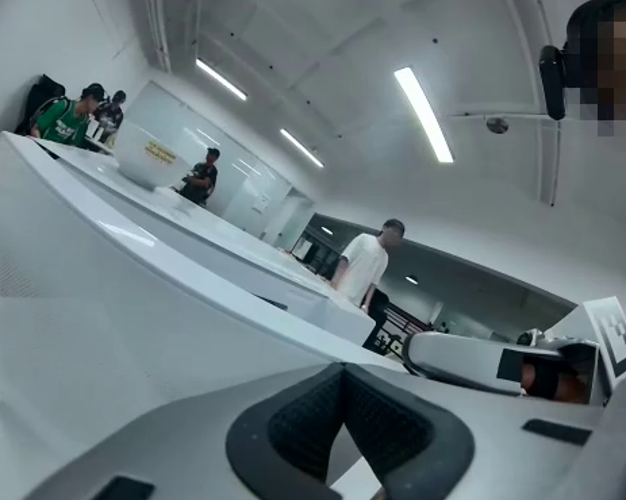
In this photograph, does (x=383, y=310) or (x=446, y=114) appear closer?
(x=383, y=310)

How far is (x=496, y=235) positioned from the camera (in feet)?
7.406

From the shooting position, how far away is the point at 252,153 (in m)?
4.768

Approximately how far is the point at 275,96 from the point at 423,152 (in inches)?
136.25

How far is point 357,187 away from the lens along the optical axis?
485.8cm

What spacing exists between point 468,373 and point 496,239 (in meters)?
3.327

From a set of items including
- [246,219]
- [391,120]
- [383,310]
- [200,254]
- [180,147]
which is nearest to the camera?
[200,254]

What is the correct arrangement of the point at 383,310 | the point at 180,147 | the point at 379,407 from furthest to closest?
1. the point at 180,147
2. the point at 383,310
3. the point at 379,407

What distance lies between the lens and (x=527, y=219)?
194.9cm

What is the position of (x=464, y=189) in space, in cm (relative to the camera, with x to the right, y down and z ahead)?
(251.5, -107.2, 282.9)

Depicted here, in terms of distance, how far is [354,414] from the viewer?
0.085m

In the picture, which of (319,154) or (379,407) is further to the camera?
(319,154)

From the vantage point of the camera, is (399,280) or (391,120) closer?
(391,120)

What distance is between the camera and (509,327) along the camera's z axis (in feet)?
9.963

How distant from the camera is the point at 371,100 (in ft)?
9.625

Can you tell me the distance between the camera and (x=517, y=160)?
184.2cm

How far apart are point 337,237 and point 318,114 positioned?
3.027 metres

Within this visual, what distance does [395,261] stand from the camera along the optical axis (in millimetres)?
4997

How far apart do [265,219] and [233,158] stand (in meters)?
1.704

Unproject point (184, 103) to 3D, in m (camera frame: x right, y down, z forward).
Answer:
(-2.907, -3.240, 3.714)

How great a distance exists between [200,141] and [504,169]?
5809mm

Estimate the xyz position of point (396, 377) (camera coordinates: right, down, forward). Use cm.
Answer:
(4.0, 6.3, 8.3)

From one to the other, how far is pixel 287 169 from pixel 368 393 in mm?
5697
